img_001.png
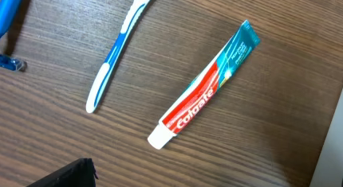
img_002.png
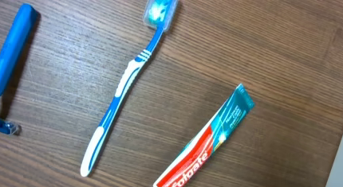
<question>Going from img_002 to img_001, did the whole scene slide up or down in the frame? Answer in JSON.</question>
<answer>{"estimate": "up"}</answer>
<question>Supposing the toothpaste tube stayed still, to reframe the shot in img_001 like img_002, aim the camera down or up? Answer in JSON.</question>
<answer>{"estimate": "up"}</answer>
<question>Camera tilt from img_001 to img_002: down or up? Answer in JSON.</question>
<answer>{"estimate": "up"}</answer>
